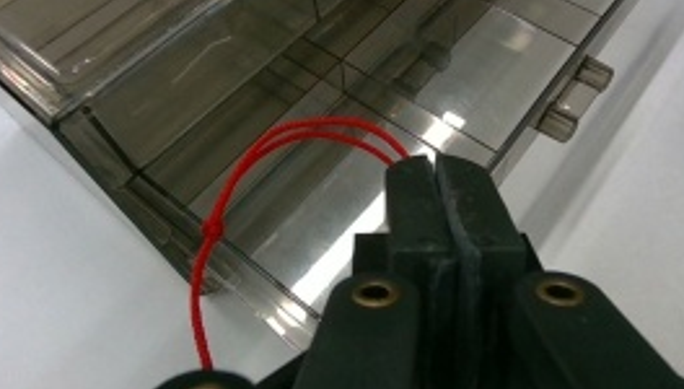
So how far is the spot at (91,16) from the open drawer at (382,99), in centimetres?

12 centimetres.

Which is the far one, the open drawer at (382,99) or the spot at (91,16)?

The open drawer at (382,99).

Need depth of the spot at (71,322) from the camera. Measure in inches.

9 inches.

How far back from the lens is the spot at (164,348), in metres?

0.21 metres.

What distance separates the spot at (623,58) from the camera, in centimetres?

25 centimetres.

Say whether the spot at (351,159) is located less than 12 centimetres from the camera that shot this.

No.

